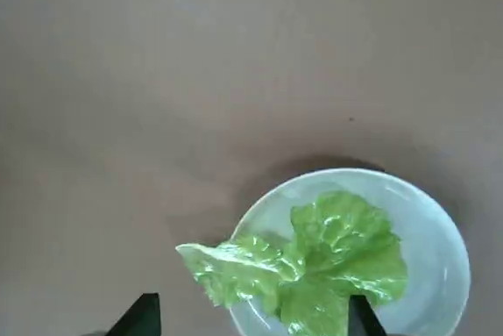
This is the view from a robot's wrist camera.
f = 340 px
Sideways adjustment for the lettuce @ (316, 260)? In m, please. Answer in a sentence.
In the left-right direction, the lettuce @ (316, 260) is displaced from the claw by 0.039 meters to the right.

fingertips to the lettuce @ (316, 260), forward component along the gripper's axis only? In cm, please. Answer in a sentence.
Moving straight along its axis, the tool tip reaches the level of the lettuce @ (316, 260) after 10.4 centimeters.

